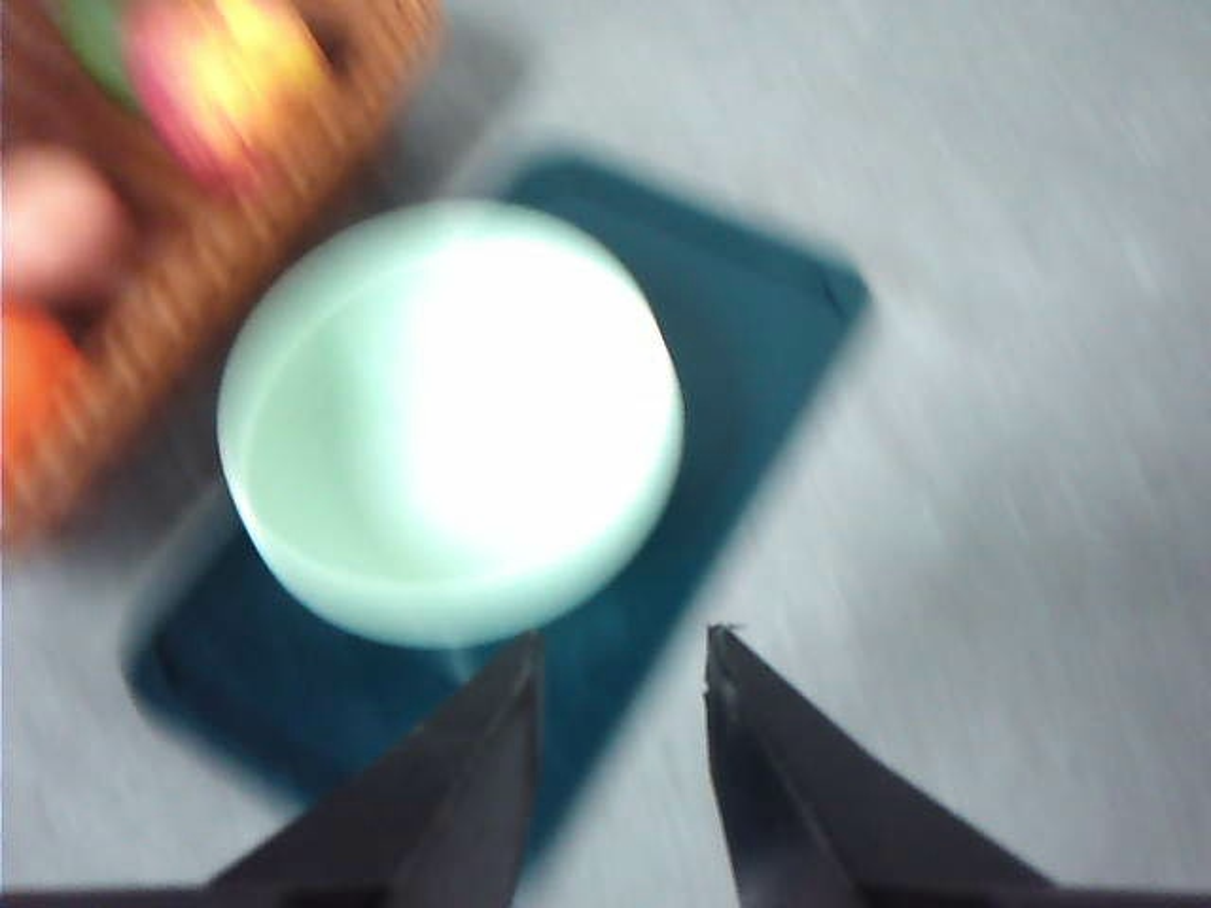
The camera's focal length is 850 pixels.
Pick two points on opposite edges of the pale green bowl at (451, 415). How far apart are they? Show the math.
Actual size ≈ 13.0 cm
Edge pixels: (236, 506), (662, 342)
Size in the image = √((662 - 236)² + (506 - 342)²) = 456 px
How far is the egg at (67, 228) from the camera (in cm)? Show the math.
Actual size ≈ 5.7 cm
Edge pixels: (67, 150), (67, 301)
Size in the image = 301 - 150 = 151 px
Distance from the camera = focal length × actual size / size in the image = 850 × 5.7 / 151 = 32.1 cm
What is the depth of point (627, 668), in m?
0.28
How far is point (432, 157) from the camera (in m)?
0.36
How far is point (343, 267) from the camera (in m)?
0.27
